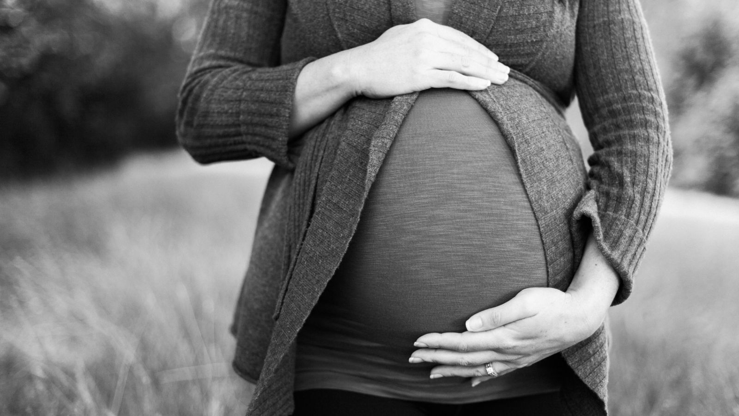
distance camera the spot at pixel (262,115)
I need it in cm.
The camera is 70.3 centimetres from the spot at pixel (262,115).

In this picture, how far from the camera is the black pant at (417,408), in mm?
Looks like 703 millimetres.

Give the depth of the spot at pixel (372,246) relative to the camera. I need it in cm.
Its depth is about 63.9 centimetres.

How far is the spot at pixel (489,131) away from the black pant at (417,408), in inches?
I get 11.8 inches.

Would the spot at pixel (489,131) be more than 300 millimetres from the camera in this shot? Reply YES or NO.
YES

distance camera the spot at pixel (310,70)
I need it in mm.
Approximately 692 millimetres.

